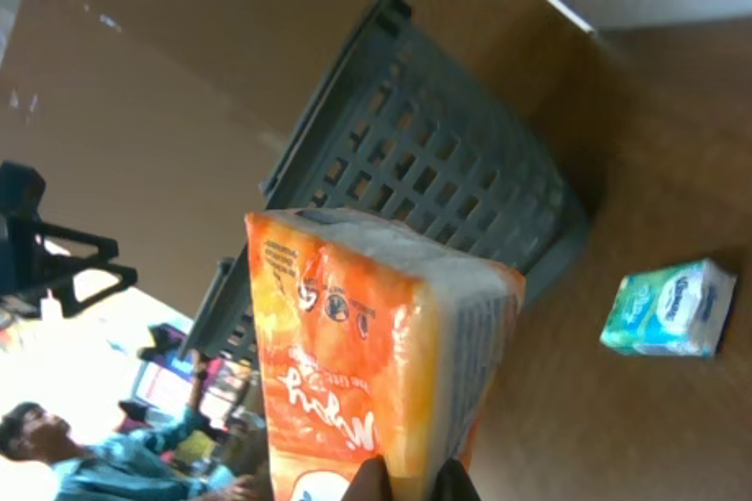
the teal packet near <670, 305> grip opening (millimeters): 71
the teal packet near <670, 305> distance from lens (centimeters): 32
